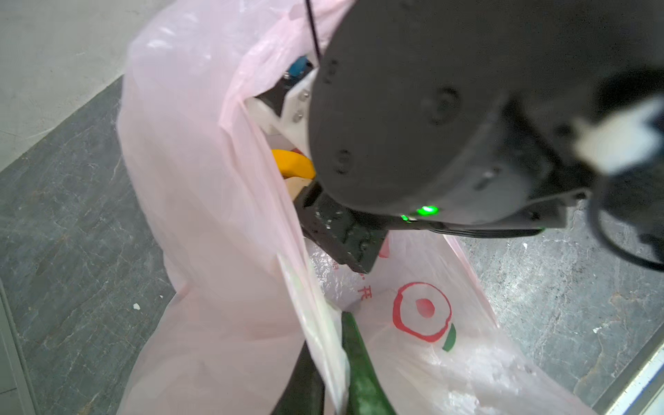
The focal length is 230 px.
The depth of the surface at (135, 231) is 31.8 cm.
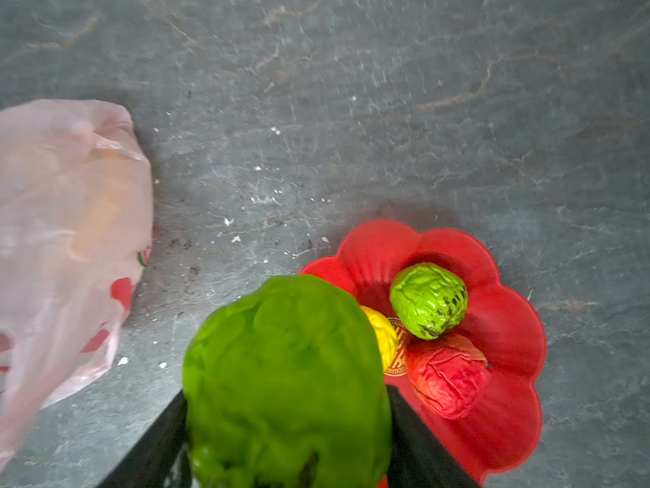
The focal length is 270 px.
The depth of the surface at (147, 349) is 31.5 cm.
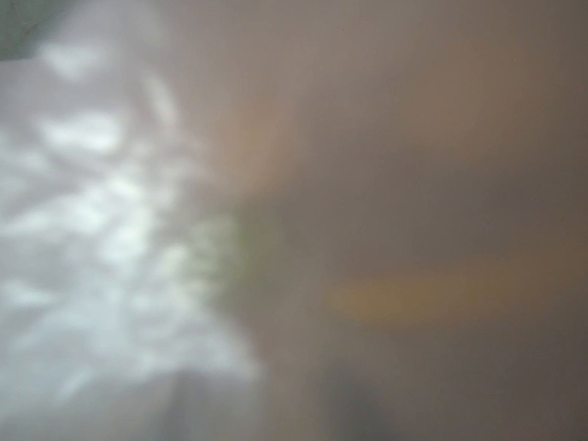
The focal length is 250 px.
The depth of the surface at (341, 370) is 8.1 cm.
